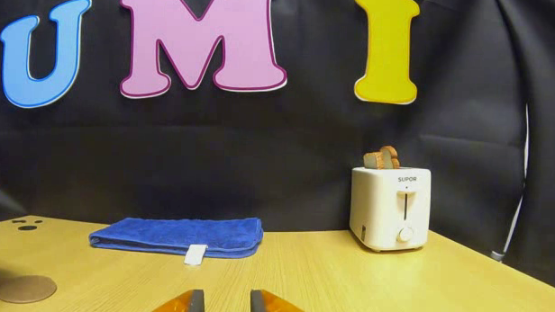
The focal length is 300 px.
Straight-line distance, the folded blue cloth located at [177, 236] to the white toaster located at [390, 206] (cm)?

approx. 42.0 centimeters

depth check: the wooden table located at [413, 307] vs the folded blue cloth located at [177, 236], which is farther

the folded blue cloth

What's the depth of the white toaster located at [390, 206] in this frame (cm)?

approx. 45.7 centimeters

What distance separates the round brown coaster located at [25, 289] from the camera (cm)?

approx. 24.3 centimeters

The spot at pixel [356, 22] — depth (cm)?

approx. 58.2 centimeters

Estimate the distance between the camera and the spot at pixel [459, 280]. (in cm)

approx. 32.1 centimeters

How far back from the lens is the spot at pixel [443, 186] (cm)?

approx. 63.3 centimeters

